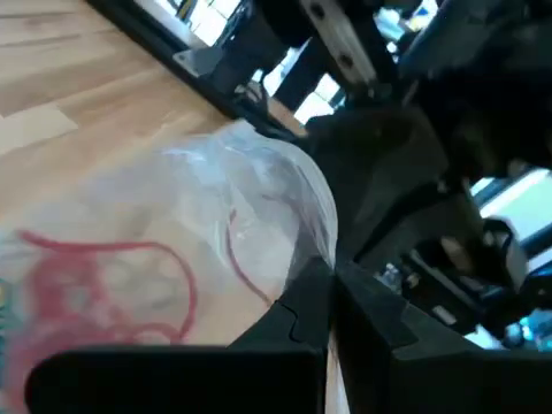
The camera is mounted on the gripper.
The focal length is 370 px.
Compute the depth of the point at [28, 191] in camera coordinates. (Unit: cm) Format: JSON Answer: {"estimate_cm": 32.1}
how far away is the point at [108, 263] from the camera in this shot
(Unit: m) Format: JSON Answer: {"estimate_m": 0.317}
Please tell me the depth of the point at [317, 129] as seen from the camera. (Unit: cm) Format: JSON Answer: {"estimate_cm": 16.0}
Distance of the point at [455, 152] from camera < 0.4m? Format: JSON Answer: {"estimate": true}
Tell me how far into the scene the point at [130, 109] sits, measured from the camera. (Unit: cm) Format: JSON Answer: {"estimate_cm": 46.9}
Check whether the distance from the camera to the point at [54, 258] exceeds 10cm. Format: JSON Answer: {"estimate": true}
